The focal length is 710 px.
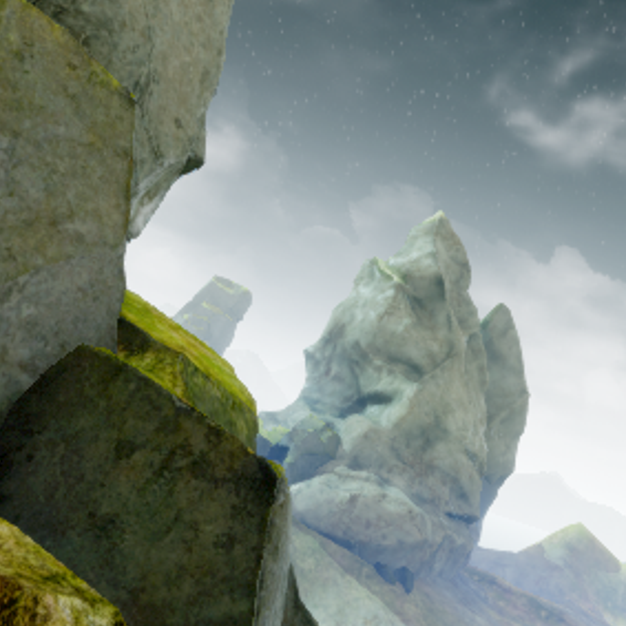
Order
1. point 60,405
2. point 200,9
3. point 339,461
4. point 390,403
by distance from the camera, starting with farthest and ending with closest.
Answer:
1. point 390,403
2. point 339,461
3. point 200,9
4. point 60,405

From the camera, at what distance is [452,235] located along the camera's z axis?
67349 millimetres

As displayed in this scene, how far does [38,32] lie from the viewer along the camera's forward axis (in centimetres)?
1036

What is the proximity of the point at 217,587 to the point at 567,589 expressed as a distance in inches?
2681

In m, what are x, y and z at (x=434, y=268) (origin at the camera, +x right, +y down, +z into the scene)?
(10.47, -4.37, 62.05)

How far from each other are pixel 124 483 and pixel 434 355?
51181 millimetres

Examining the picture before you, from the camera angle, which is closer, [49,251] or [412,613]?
[49,251]

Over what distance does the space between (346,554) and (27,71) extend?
4230 cm

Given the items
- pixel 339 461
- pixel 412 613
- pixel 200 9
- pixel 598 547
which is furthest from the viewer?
pixel 598 547

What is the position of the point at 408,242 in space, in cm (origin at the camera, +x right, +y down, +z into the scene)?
(884, -716, 6651)

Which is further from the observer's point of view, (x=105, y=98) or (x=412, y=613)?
(x=412, y=613)

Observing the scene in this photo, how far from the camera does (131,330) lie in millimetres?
11377

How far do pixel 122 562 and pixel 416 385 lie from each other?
49.3m

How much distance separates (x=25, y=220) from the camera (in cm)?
950

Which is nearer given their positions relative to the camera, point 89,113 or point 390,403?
point 89,113

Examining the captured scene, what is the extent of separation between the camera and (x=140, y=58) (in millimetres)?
15156

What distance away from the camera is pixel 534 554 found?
73.2 meters

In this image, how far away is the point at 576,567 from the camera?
7218cm

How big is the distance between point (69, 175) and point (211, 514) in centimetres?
513

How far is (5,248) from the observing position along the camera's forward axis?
9214 mm

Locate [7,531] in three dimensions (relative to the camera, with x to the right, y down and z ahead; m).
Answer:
(-2.58, 1.77, 6.30)

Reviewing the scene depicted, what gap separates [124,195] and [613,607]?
234ft

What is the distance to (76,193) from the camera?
10248mm
